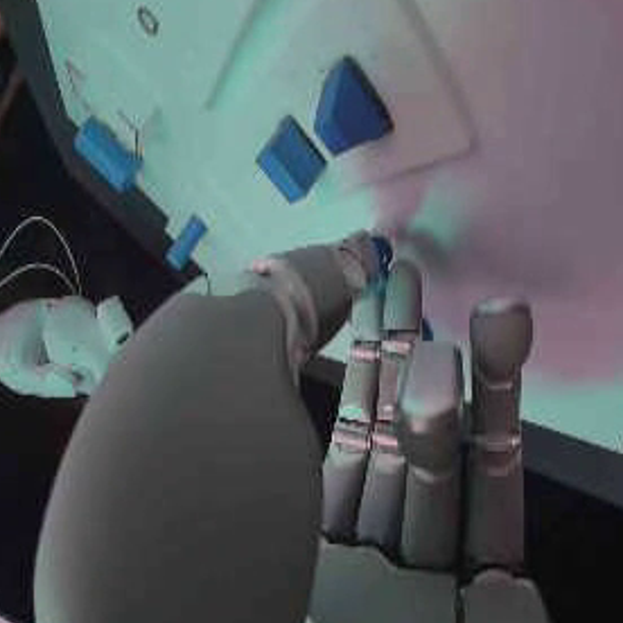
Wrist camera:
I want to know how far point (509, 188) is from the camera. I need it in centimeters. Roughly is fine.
9
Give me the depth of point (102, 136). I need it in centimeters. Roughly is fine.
22
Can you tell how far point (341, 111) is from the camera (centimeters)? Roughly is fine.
8
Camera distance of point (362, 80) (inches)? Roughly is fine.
3
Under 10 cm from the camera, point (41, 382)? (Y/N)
N
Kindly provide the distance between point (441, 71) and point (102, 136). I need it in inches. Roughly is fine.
11
